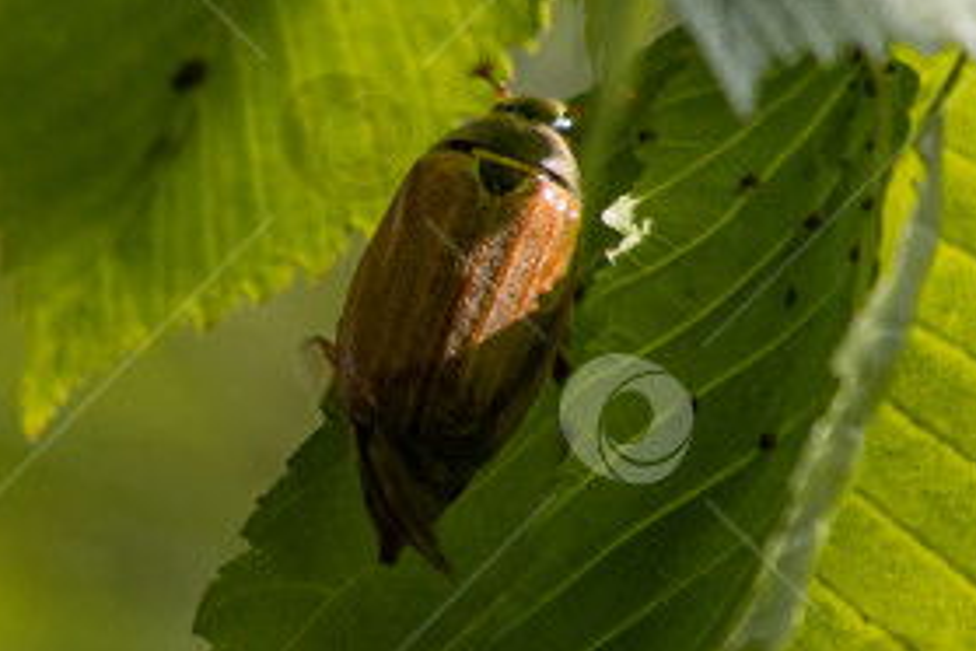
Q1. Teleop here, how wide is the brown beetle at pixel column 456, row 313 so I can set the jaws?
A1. Roughly 1.2 cm

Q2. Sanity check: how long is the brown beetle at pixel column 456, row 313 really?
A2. Roughly 2.7 cm

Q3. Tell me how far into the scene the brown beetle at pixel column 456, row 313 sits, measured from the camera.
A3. Roughly 20.8 cm

